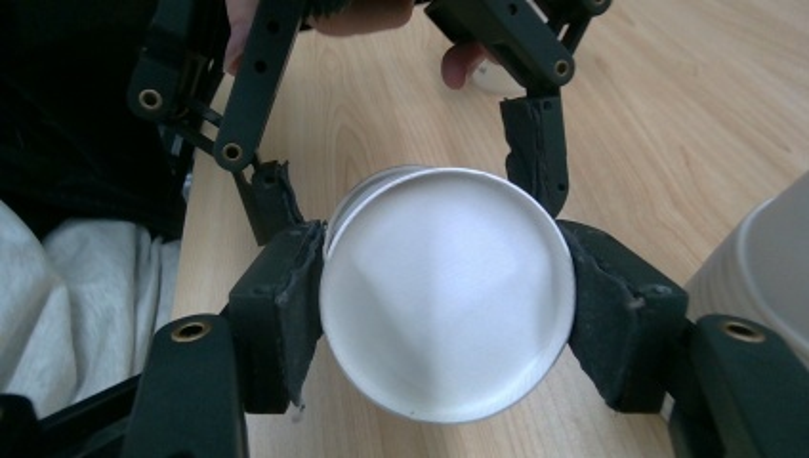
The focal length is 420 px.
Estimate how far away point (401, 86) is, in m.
0.365
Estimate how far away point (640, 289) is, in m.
0.070
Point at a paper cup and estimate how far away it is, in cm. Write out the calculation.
Pixel: (447, 287)
Edges: (441, 422), (453, 169)
Size in pixels = sqrt((453 - 441)^2 + (422 - 169)^2) = 253 px
Actual size ≈ 5.2 cm
Distance = focal length * actual size / size in pixels = 420 * 5.2 / 253 = 8.6 cm
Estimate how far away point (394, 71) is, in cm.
38.1
